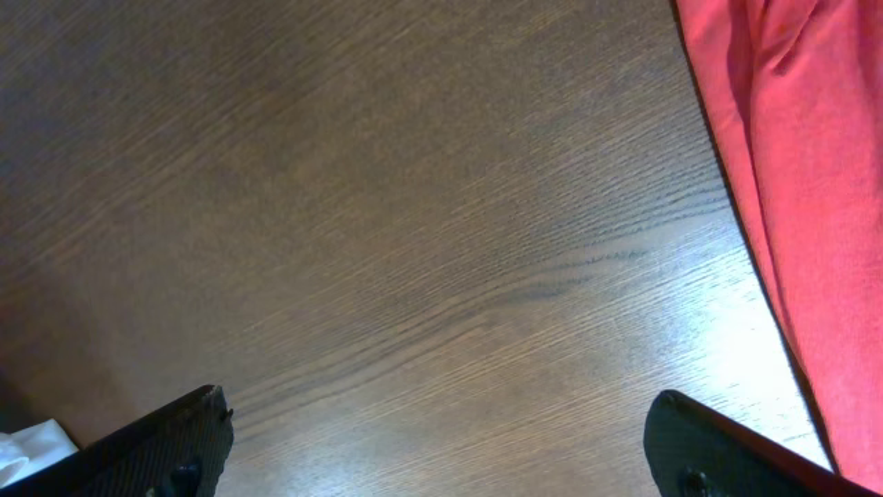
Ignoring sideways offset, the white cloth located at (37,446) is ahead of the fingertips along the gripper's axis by 169 millimeters.
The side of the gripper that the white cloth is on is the left.
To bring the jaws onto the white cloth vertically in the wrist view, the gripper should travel 206 millimeters down.
